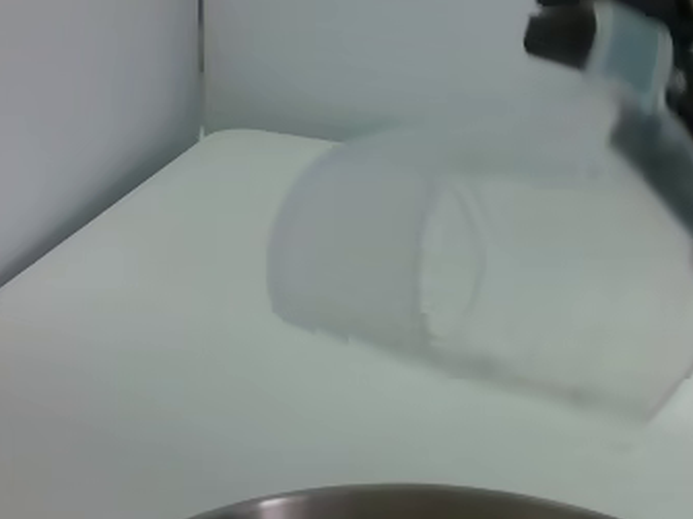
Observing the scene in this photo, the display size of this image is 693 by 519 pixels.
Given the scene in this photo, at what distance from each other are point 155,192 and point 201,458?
0.289 meters

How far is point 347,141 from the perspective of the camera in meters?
0.876

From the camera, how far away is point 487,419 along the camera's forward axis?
54.4 centimetres

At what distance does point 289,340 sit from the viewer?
60.0cm

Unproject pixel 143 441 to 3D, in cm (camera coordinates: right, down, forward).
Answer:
(-8.4, 7.6, 51.4)

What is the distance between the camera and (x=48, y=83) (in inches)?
26.49

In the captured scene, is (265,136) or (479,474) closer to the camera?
(479,474)

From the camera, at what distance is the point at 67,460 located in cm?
49.9

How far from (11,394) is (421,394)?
18.1 centimetres

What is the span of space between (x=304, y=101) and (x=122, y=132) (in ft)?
0.496

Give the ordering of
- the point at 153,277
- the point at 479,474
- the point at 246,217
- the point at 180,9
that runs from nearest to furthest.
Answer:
the point at 479,474 → the point at 153,277 → the point at 246,217 → the point at 180,9

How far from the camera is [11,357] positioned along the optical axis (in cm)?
57.2

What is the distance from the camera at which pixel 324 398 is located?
0.552m

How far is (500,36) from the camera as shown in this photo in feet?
2.677

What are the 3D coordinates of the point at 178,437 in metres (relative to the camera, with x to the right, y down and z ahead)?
(-0.070, 0.075, 0.519)

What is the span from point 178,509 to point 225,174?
1.150 feet

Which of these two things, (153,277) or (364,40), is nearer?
(153,277)

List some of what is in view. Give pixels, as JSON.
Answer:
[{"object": "cup", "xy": [520, 277]}]
